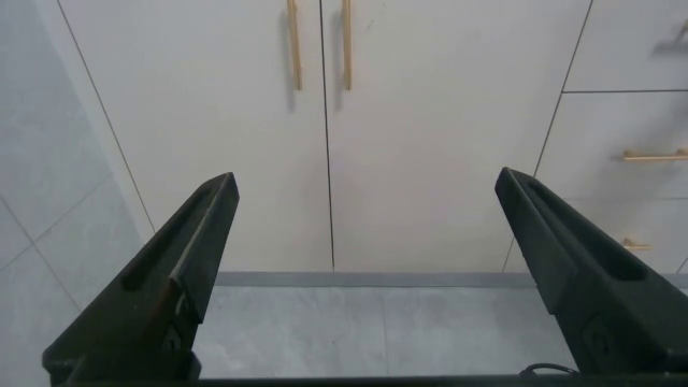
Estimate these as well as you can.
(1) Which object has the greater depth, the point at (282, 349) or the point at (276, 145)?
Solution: The point at (282, 349).
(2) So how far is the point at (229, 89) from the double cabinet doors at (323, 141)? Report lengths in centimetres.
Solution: 18.7 cm.
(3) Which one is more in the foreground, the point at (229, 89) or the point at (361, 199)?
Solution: The point at (229, 89).
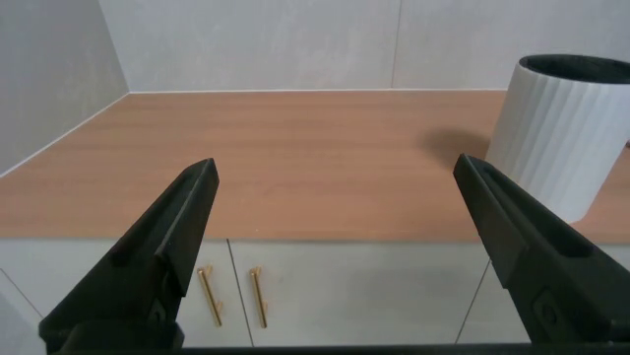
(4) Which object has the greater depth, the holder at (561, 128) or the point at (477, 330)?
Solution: The point at (477, 330).
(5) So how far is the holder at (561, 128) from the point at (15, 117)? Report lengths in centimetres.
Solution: 90.7 cm.
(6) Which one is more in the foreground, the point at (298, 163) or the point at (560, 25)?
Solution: The point at (298, 163).
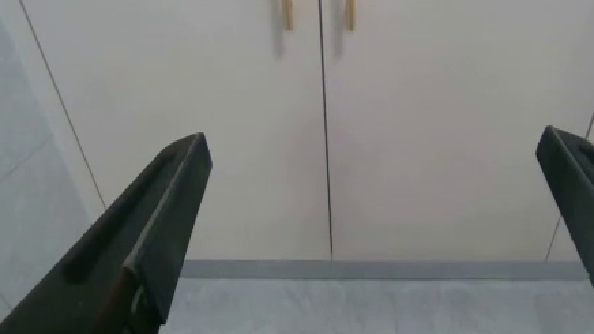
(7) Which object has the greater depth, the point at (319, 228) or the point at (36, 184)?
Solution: The point at (319, 228).
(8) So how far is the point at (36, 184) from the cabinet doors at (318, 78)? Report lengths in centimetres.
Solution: 45.4 cm.
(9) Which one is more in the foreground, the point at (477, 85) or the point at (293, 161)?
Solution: The point at (477, 85).
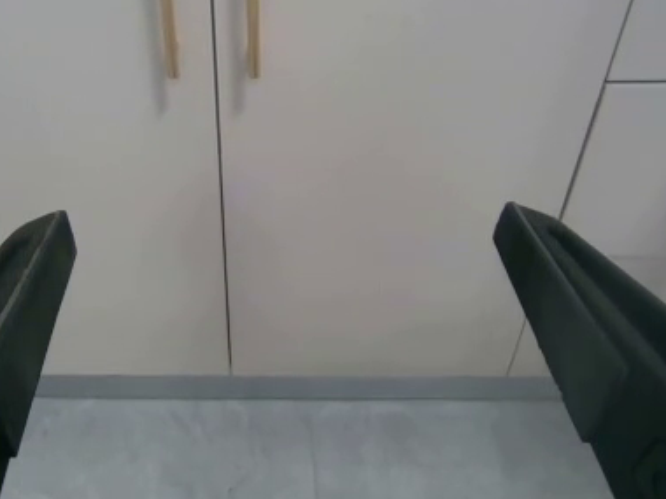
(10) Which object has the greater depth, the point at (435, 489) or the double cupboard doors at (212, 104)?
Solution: The point at (435, 489).
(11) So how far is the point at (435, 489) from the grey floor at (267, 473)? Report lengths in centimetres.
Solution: 25.4 cm.
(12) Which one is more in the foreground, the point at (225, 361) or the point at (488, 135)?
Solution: The point at (488, 135).
